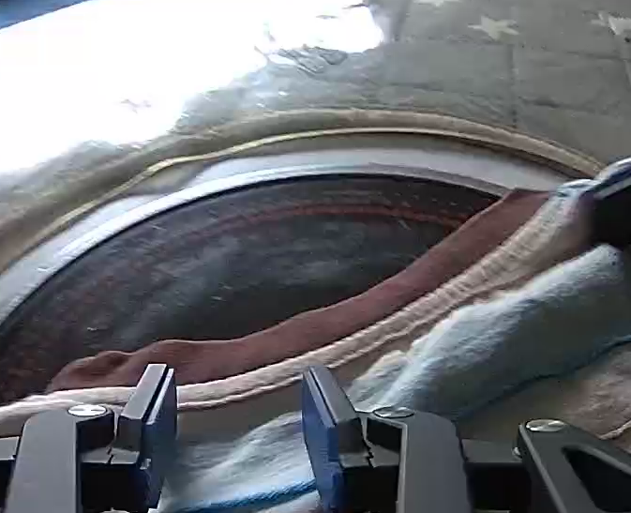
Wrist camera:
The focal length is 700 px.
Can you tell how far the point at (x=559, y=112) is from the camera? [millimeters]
276
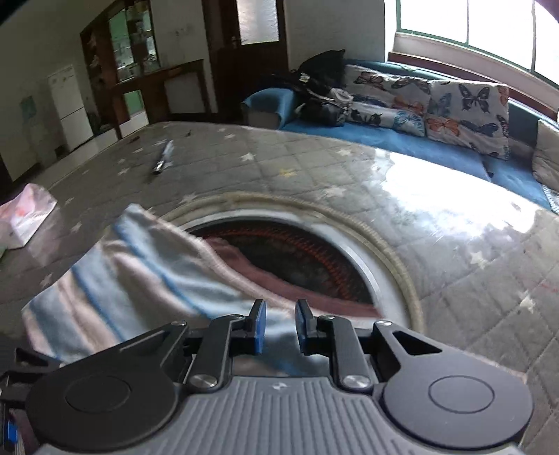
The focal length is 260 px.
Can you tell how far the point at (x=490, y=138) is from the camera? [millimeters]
1070
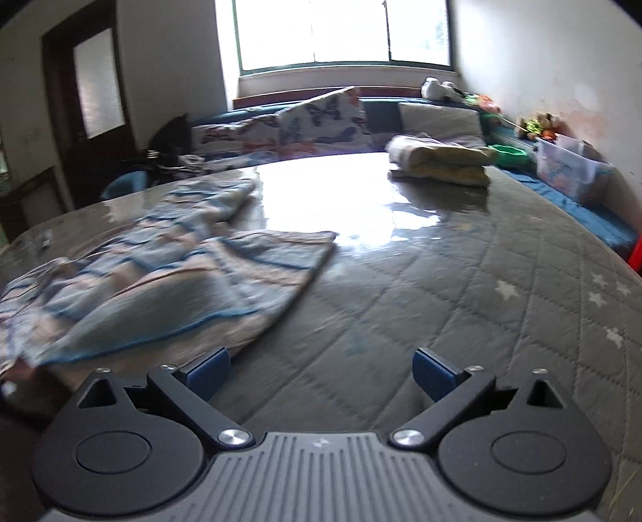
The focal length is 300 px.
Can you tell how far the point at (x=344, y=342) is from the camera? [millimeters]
179
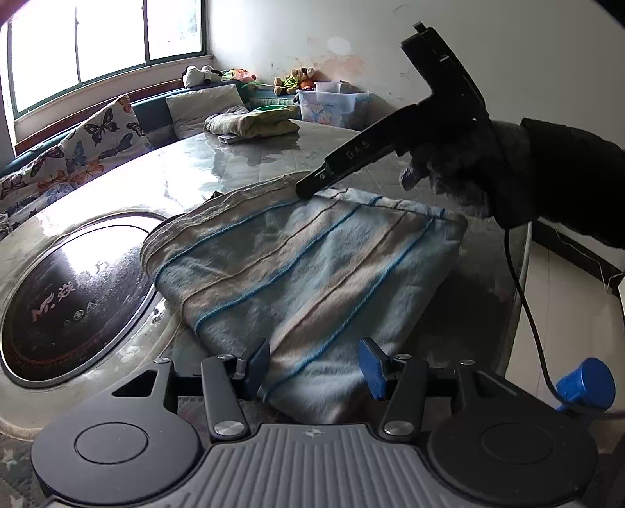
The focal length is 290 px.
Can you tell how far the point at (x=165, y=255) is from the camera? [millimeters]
206
